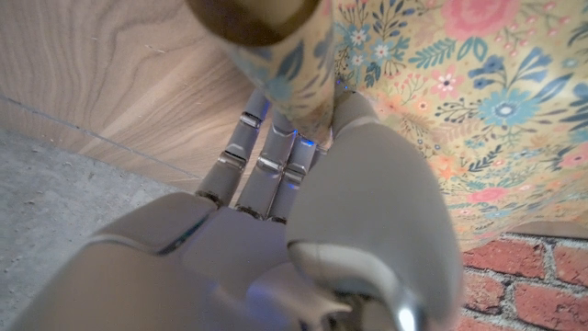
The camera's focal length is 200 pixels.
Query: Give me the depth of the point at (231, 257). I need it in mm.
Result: I'd estimate 63 mm.
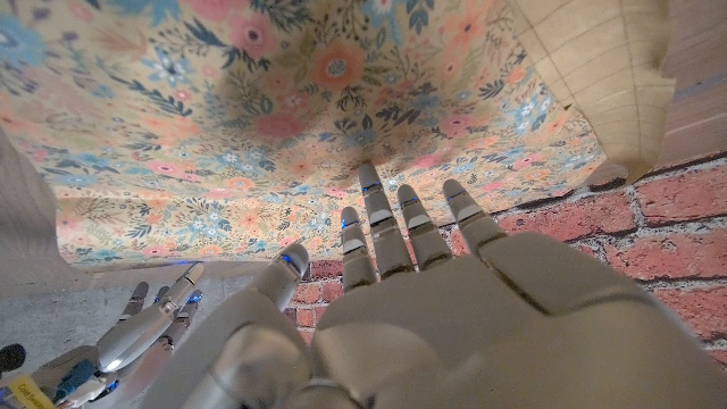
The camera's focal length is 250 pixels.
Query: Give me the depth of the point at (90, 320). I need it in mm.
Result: I'd estimate 679 mm.
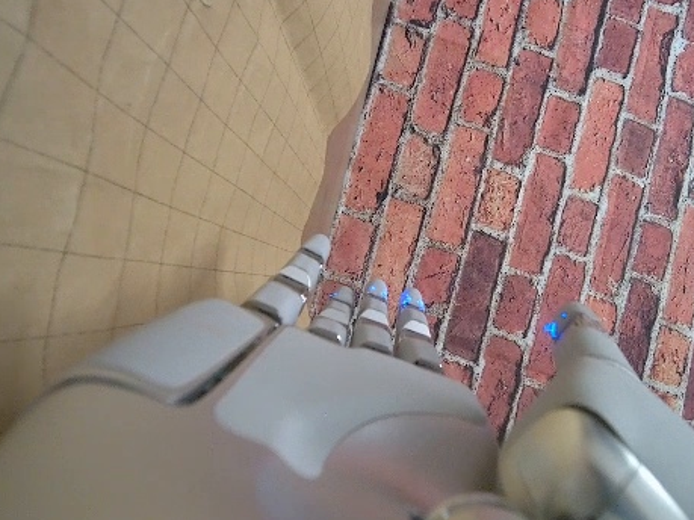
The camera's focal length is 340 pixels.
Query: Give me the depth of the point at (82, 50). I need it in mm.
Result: I'd estimate 119 mm.
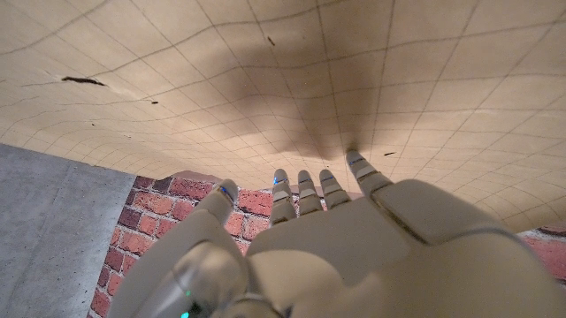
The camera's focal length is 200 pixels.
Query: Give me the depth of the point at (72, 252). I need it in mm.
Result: I'd estimate 701 mm.
